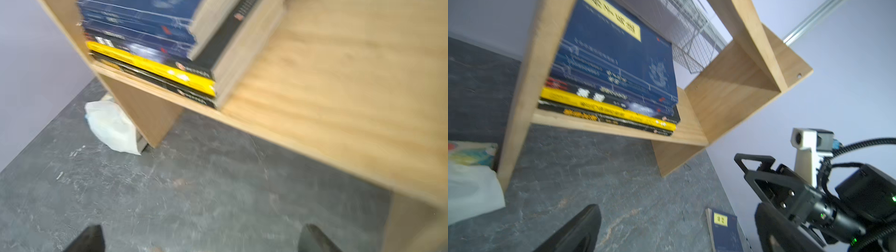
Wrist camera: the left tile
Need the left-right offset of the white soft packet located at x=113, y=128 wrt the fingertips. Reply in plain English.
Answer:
The off-center distance of the white soft packet located at x=113, y=128 from the gripper centerline is 161mm to the left.
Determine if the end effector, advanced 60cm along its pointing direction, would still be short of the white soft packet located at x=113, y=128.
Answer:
No
